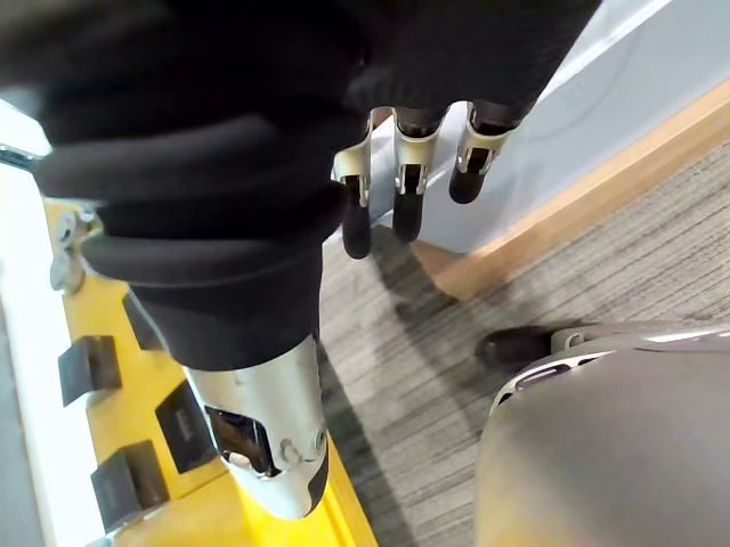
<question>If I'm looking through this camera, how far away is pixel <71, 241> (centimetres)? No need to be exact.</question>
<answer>72 cm</answer>
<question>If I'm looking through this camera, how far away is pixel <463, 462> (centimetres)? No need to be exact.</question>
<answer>57 cm</answer>
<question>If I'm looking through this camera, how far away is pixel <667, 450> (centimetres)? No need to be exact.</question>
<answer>10 cm</answer>
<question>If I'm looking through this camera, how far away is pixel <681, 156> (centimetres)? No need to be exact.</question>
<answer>47 cm</answer>
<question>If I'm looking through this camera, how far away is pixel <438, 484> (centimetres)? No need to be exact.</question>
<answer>58 cm</answer>
